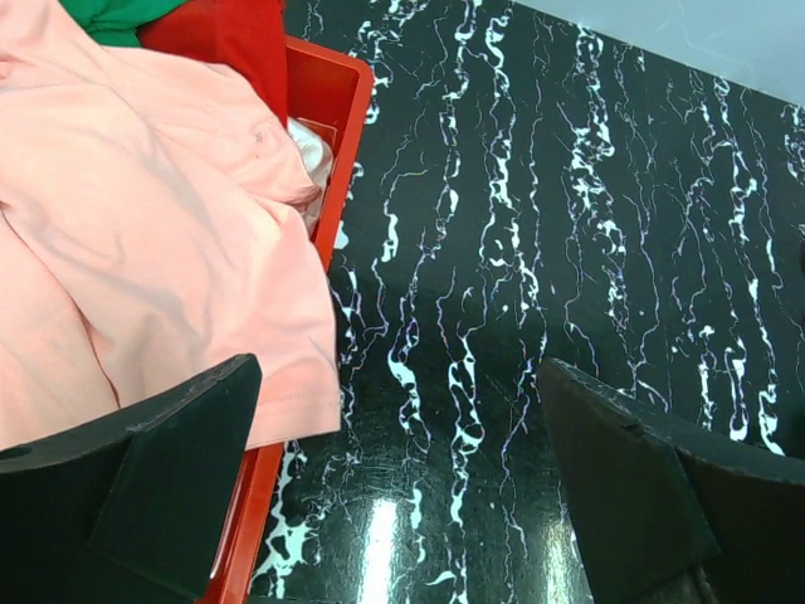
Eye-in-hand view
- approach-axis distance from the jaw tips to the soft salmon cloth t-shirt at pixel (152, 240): 13 centimeters
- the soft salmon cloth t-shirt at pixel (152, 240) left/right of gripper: Left
